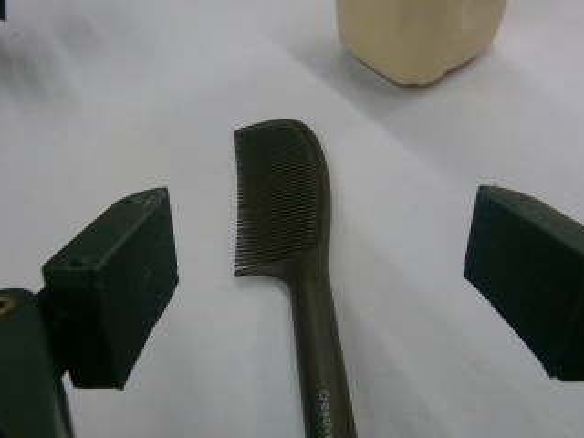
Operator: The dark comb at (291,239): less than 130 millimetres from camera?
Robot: No.
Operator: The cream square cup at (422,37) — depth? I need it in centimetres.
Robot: It's about 21.6 centimetres away.
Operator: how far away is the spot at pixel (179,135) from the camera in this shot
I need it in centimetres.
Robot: That's 25.8 centimetres.
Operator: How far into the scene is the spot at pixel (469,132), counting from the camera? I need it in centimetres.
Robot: Roughly 22.4 centimetres.
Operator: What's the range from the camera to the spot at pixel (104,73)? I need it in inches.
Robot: I'd say 12.3 inches.
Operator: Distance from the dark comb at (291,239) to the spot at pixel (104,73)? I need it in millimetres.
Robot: My estimate is 229 millimetres.
